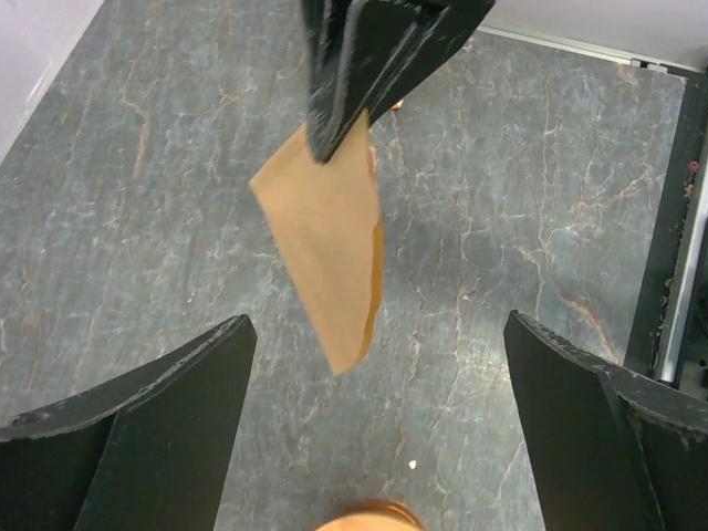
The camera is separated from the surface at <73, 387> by 482 mm.
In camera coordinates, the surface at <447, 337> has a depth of 442 mm.
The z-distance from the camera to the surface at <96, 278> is 514 mm.
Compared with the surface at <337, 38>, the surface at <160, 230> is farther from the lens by 350 mm.
